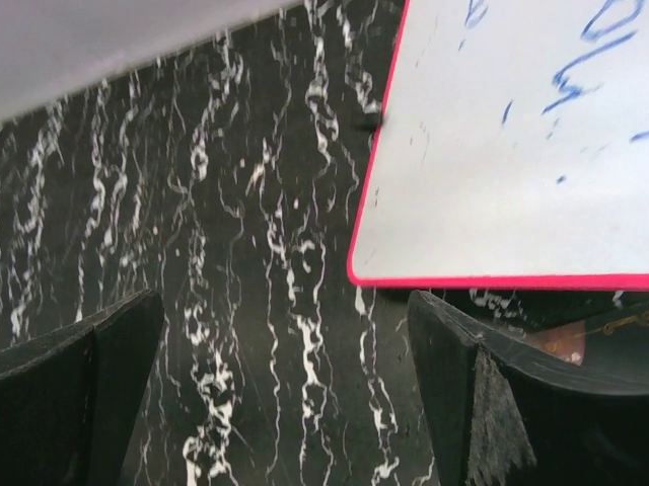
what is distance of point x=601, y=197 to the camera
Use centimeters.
About 18.8 centimeters from the camera.

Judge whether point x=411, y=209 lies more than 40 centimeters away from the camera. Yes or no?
no

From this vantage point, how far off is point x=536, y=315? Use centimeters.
That's 33.9 centimeters.

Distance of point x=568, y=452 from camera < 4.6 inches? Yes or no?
yes

